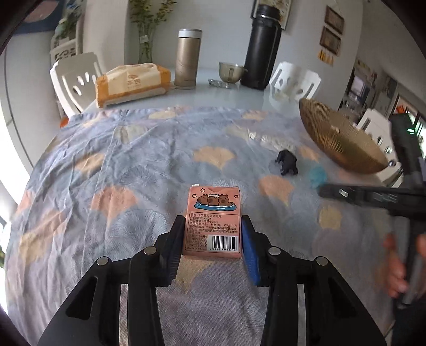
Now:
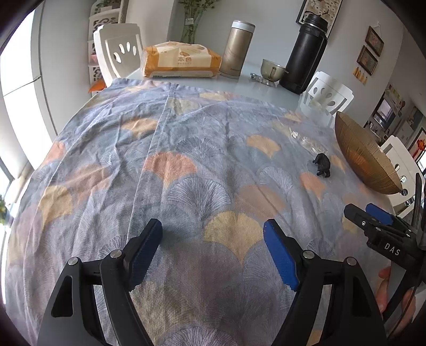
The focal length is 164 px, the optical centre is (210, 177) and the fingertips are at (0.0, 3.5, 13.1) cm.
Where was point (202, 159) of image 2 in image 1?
[143, 188]
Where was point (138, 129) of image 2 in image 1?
[87, 167]
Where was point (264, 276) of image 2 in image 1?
[216, 305]
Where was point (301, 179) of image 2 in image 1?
[261, 185]
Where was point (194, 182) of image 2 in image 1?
[134, 215]
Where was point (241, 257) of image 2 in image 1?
[186, 287]
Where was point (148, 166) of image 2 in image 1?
[94, 205]
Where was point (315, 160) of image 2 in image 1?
[278, 158]
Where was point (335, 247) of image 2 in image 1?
[311, 254]
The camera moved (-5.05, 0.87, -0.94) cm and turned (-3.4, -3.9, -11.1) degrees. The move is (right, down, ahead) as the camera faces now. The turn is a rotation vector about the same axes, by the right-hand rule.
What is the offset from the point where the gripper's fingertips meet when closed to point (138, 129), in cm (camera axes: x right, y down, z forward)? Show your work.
Same point in image 1: (87, 167)
Lens distortion: too large to triangulate
Depth by eye ≈ 18.7 cm
Right of the camera ≈ -9.2 cm
Down from the camera ≈ -6.1 cm
From the fingertips = (right, down, depth) − fingertips = (-9.2, -6.1, 18.7) − (0.0, 3.5, 13.1) = (-9.2, -9.6, 5.6) cm
If I closed now, would that point be between the fingertips? no
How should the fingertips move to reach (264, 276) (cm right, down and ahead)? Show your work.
Same point in image 1: (216, 305)
Lens distortion: too large to triangulate
Depth by eye ≈ 11.0 cm
Right of the camera ≈ 4.3 cm
Down from the camera ≈ 8.0 cm
From the fingertips = (right, down, depth) − fingertips = (4.3, 8.0, 11.0) − (0.0, 3.5, 13.1) = (4.3, 4.5, -2.1) cm
If I closed now, would that point be between the fingertips? no
